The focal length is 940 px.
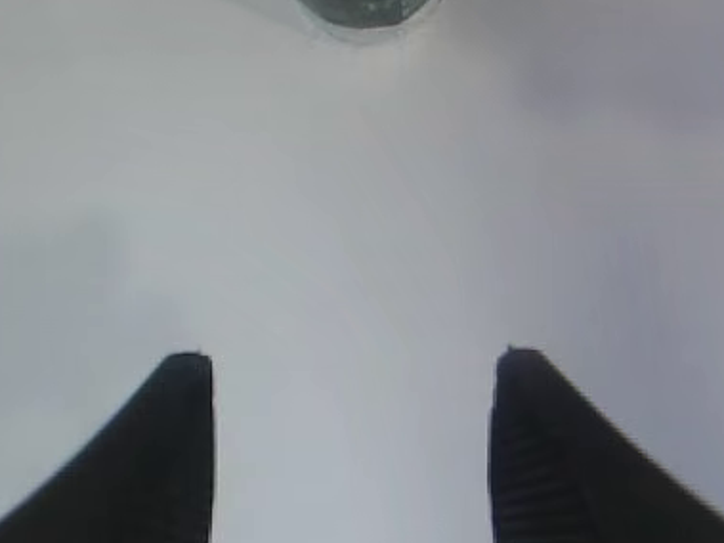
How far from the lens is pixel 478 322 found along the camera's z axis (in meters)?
0.329

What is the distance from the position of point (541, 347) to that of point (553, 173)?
6.0cm

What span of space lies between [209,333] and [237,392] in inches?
0.92

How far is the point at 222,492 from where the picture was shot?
1.098ft

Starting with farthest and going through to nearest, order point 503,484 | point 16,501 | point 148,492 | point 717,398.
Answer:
point 16,501 → point 717,398 → point 503,484 → point 148,492

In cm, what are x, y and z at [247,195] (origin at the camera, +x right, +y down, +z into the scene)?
(-4.2, -2.7, 34.2)

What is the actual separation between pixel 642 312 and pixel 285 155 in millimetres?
135

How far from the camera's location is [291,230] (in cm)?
33.9

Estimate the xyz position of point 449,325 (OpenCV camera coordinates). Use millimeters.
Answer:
(30, 19, 330)

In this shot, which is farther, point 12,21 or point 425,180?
point 12,21

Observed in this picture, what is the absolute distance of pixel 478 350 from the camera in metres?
0.328

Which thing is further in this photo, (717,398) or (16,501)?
(16,501)

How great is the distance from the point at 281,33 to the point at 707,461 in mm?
208

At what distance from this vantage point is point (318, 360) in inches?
13.15

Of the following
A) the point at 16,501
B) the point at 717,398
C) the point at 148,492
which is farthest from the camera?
the point at 16,501

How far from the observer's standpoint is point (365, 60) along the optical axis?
34.1cm

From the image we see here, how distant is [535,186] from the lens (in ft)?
1.083

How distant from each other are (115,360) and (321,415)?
78 millimetres

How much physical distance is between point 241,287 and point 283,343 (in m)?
0.025

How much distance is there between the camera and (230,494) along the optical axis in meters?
0.334

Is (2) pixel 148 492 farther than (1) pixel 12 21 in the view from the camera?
No

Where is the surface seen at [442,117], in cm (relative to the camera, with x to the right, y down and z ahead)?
(2.9, -5.5, 33.6)

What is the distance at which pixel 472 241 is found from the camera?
0.331 meters
